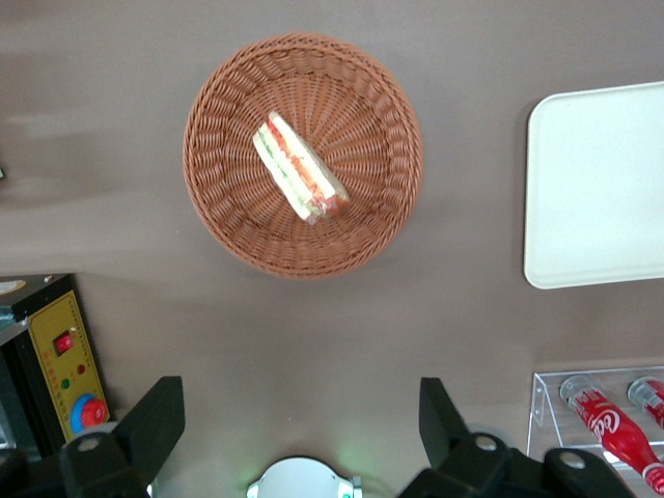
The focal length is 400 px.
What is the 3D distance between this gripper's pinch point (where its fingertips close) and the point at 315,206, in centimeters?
28.9

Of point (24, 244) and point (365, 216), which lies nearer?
point (365, 216)

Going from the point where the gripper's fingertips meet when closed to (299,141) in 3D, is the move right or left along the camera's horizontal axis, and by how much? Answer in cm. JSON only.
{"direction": "left", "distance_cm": 2.9}

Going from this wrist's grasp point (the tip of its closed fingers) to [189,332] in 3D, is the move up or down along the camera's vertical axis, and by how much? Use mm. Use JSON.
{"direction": "down", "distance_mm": 70}

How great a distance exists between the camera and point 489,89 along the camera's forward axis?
0.510 meters

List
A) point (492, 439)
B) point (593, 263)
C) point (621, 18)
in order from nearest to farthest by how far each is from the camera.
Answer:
point (492, 439) → point (621, 18) → point (593, 263)

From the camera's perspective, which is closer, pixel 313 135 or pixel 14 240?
pixel 313 135

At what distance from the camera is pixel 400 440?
26.99 inches

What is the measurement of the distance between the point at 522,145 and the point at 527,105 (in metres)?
0.050

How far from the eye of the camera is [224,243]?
0.527 metres

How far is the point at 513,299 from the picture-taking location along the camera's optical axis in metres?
0.599

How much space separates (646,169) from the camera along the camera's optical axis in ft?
1.756

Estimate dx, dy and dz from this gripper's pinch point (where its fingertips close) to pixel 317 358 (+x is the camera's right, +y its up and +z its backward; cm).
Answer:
(-1.5, -11.3, -47.6)

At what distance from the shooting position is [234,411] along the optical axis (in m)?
0.676

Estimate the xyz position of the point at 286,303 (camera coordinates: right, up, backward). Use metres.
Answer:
(-0.073, -0.074, -0.610)

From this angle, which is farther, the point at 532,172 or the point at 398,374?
the point at 398,374

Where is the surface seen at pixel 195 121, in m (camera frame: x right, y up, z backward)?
(-0.166, 0.158, -0.477)

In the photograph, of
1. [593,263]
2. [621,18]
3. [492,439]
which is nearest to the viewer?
[492,439]

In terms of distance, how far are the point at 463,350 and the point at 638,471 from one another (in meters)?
0.253

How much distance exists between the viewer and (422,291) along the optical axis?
598 millimetres

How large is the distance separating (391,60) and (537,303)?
0.405 metres

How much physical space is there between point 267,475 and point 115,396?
0.943 feet

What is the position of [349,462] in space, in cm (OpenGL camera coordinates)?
(2.5, -36.4, -70.3)

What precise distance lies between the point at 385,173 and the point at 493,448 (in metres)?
0.460

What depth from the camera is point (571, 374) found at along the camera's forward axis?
2.087ft

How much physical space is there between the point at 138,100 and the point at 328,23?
0.867ft

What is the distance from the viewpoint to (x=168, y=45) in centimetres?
50.3
